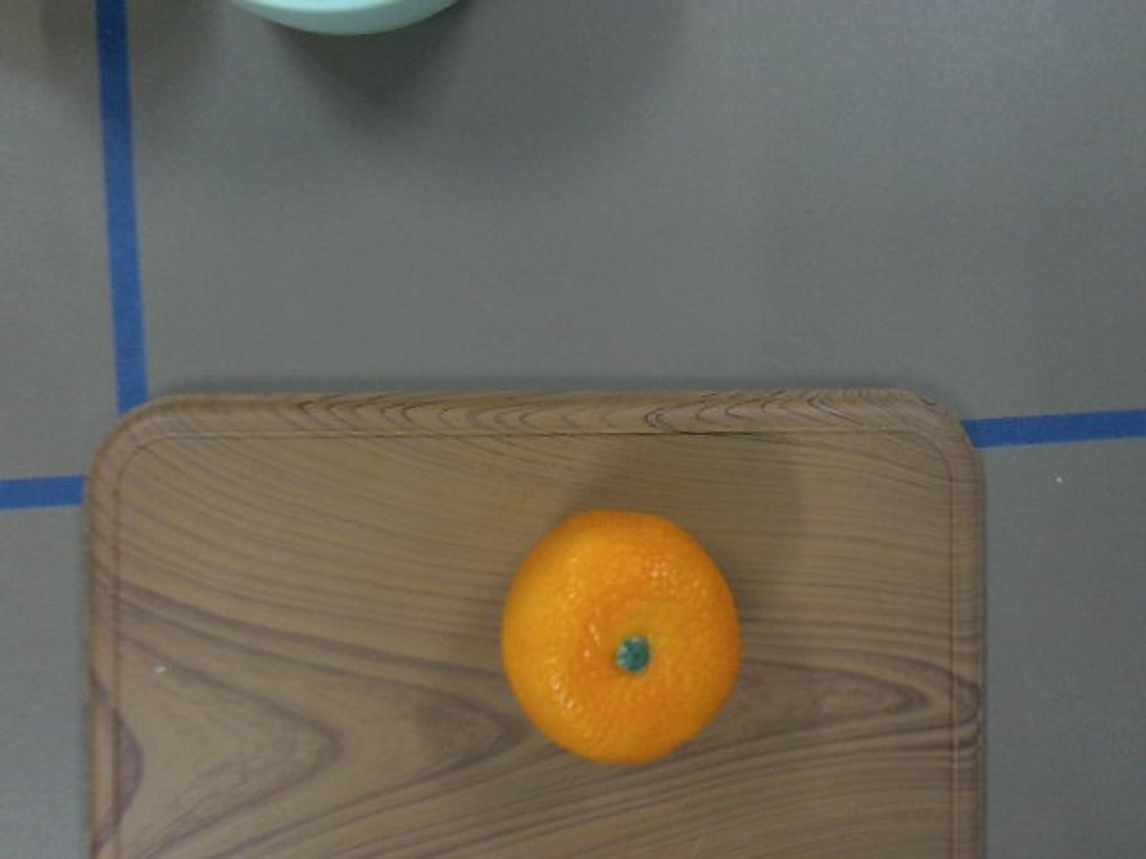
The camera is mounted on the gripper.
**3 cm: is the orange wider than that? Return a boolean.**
True

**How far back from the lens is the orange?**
~23 cm

